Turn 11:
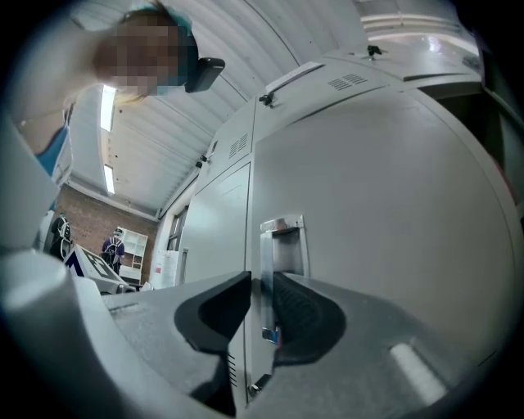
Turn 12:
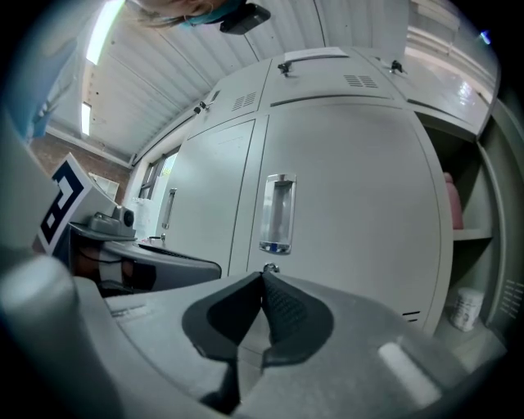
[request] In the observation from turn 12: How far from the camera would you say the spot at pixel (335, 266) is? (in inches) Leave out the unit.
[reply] 4.8
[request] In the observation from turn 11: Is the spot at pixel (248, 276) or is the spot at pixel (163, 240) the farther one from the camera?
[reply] spot at pixel (163, 240)
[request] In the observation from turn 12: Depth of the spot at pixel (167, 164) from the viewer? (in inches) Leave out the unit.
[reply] 87.7
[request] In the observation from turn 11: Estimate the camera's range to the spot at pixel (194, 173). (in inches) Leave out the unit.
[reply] 82.0
